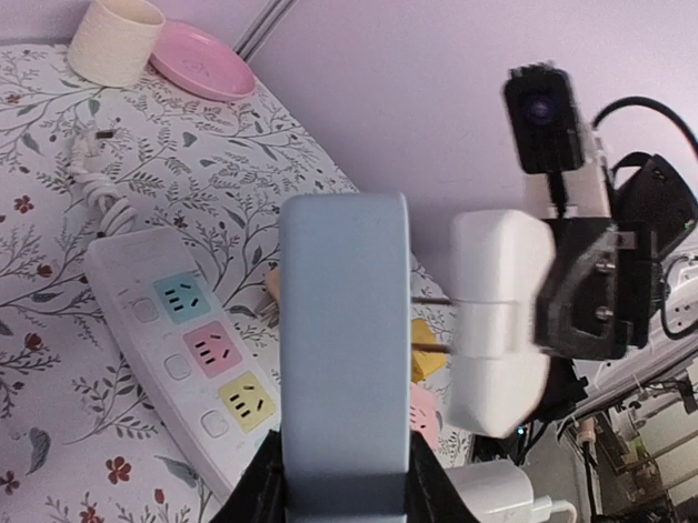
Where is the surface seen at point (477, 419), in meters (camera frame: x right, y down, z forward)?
(0.033, 0.041, 0.089)

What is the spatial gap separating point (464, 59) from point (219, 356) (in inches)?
22.48

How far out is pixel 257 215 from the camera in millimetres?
406

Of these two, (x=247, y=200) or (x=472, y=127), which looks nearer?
(x=247, y=200)

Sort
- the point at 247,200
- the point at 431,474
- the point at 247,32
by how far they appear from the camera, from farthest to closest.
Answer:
the point at 247,32, the point at 247,200, the point at 431,474

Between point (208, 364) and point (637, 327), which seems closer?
point (637, 327)

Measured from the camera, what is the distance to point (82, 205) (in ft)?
0.82

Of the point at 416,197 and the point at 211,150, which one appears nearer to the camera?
the point at 211,150

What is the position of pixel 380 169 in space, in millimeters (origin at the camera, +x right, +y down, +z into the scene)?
(57, -165, 662)

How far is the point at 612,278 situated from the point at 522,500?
0.10 m

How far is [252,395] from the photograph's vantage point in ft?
0.79

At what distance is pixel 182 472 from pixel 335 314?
0.20 m

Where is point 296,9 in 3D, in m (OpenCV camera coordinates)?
(-0.101, -0.487, 0.616)

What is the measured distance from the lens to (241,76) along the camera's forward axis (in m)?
0.54

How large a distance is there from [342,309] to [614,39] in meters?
0.66

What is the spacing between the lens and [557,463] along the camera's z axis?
1.932 ft

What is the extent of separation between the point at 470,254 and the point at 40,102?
39.7 centimetres

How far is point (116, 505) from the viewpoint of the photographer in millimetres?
157

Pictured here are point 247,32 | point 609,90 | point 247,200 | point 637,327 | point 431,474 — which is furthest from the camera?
point 247,32

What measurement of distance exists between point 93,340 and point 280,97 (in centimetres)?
61.2

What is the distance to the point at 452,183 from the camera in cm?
62.2

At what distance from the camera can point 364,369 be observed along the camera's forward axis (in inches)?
2.89

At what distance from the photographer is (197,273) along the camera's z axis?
0.26m
